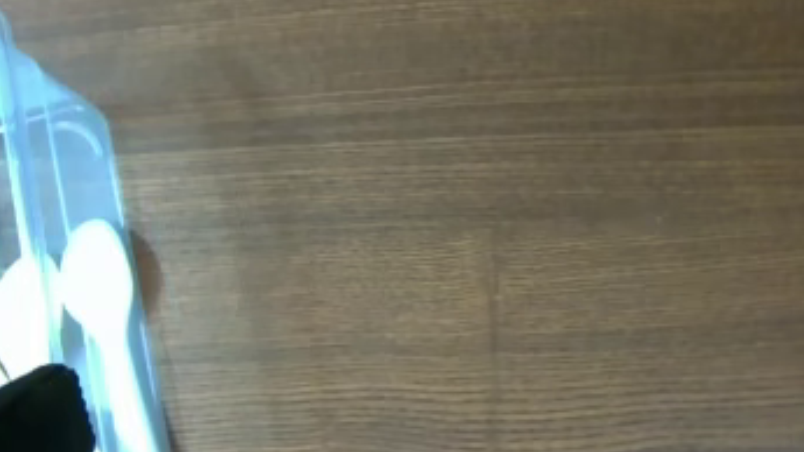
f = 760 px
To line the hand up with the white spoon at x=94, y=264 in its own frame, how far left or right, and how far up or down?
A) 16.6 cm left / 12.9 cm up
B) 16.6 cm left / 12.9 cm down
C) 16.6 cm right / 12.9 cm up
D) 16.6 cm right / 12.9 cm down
B)

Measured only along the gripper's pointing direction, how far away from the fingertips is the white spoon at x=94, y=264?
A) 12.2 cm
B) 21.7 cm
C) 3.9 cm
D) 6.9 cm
B)

